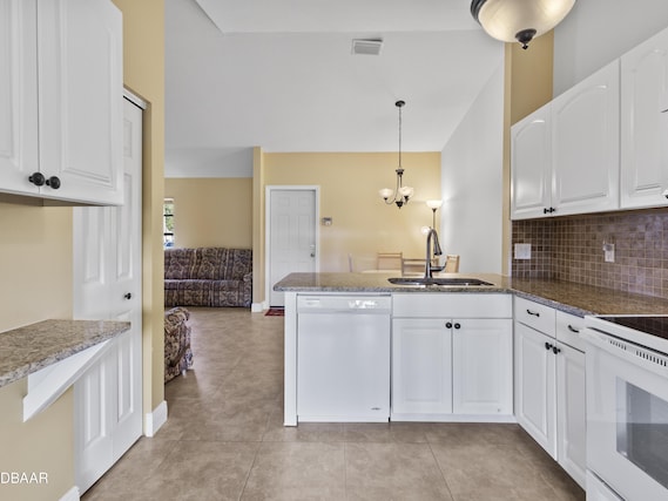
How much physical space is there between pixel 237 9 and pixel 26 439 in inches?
128

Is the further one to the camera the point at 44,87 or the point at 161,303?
the point at 161,303

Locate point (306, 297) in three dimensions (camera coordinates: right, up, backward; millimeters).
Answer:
(-170, -295, -2193)

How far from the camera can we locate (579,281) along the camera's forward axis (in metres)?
2.50

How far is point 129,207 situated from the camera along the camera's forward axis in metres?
1.91

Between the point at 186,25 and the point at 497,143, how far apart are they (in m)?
3.11

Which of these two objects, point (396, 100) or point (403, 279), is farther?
point (396, 100)

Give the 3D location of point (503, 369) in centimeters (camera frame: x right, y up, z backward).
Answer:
(105, -74, -219)

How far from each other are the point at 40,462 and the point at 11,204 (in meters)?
0.96

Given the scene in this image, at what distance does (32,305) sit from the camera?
127 cm

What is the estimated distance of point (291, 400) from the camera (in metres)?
2.22

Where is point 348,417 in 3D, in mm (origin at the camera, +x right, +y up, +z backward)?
(89, -1060, -2226)

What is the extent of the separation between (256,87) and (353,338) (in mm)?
3472

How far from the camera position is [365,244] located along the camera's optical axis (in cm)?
597

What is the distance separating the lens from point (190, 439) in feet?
6.80

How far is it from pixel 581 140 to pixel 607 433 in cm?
156

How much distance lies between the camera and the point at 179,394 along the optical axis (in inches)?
105

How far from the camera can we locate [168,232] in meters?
6.89

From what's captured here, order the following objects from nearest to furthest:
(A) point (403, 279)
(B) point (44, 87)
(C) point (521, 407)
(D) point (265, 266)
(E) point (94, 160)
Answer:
(B) point (44, 87) → (E) point (94, 160) → (C) point (521, 407) → (A) point (403, 279) → (D) point (265, 266)

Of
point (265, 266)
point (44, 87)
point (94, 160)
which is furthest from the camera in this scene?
point (265, 266)

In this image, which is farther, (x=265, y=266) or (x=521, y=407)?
(x=265, y=266)

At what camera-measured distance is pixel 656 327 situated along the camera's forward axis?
4.08ft

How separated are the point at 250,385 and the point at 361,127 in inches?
152
